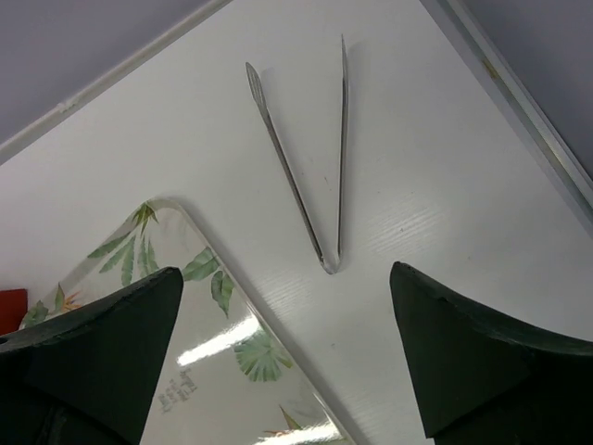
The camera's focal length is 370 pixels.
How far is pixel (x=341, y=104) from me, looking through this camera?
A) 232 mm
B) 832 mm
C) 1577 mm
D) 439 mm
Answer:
D
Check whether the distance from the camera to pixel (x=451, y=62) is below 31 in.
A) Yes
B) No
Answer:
A
